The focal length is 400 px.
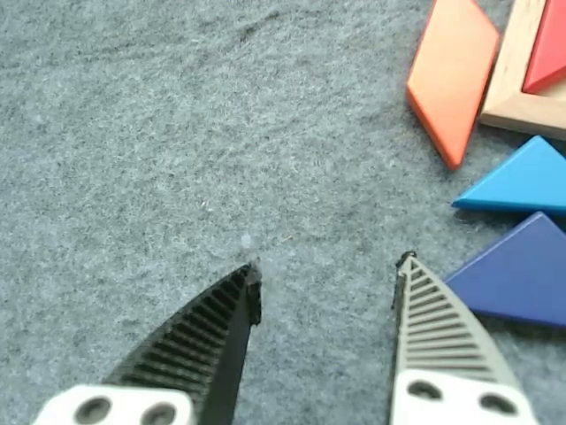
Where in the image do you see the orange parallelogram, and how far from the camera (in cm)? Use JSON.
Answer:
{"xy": [453, 80], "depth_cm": 13.9}

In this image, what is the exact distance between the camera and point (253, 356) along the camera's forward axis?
0.148 meters

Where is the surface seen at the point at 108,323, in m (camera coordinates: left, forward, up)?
(0.073, 0.167, -0.046)

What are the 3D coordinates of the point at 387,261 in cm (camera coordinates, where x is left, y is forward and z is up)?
(-3.7, 14.2, -1.7)

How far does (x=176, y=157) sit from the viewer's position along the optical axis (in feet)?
0.573

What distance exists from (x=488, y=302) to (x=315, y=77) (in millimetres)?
105

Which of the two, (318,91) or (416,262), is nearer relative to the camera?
(416,262)

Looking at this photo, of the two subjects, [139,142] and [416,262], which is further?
[139,142]

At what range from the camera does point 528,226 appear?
4.89 inches

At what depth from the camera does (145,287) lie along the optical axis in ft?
0.545

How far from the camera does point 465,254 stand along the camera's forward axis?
0.136m

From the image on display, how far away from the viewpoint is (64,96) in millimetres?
199

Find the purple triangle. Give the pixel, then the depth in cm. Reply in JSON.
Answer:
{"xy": [517, 279], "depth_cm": 12.2}

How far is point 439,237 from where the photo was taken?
0.457 feet

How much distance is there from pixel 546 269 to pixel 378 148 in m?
0.067

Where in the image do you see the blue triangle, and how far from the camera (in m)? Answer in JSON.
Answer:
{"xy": [522, 181], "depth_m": 0.128}

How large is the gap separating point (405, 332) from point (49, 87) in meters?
0.204

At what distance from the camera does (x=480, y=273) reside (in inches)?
4.91

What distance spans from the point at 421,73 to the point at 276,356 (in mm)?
114
